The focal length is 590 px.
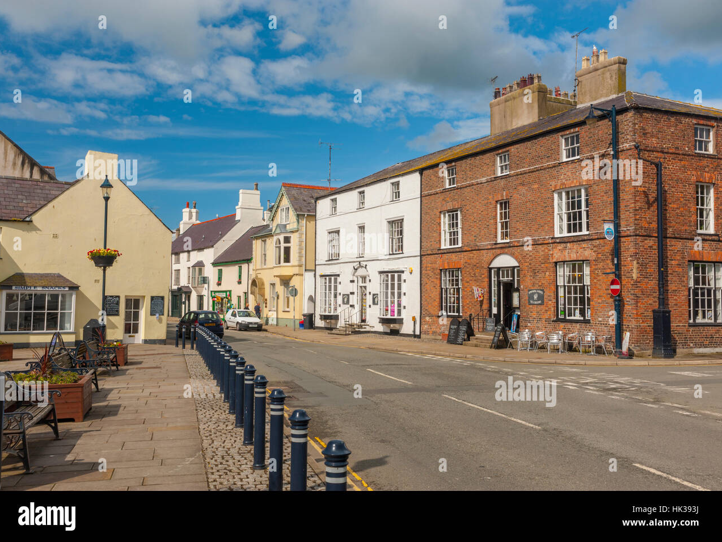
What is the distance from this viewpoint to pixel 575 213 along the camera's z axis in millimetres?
22473

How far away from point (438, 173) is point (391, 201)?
169 inches

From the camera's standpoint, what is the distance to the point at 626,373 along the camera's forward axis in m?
16.3

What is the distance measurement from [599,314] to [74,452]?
1830 cm

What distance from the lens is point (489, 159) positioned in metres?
26.4

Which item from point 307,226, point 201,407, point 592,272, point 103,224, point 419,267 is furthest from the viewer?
point 307,226

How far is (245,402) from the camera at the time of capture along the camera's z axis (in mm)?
7982

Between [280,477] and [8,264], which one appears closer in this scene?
[280,477]

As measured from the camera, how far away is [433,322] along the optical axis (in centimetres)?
2914

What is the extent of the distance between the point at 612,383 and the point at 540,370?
3007 millimetres

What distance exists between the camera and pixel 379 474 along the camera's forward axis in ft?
22.4

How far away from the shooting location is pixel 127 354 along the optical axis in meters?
18.7

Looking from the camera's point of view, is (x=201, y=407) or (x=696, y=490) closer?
(x=696, y=490)

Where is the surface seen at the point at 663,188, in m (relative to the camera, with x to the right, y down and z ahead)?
(10.70, -2.90, 20.92)

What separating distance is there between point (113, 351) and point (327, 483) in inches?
559

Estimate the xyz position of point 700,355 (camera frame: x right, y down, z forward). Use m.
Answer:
(11.94, 2.97, 20.82)

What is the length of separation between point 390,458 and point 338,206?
3143 centimetres

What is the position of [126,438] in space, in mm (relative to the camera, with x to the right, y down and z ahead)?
(-3258, 2330, 8189)

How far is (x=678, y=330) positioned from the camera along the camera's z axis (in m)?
20.8

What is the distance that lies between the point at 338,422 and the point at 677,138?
707 inches

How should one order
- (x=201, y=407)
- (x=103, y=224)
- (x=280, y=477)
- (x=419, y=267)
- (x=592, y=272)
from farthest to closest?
(x=419, y=267) → (x=103, y=224) → (x=592, y=272) → (x=201, y=407) → (x=280, y=477)

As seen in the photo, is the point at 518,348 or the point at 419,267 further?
the point at 419,267

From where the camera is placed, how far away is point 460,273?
2780 cm
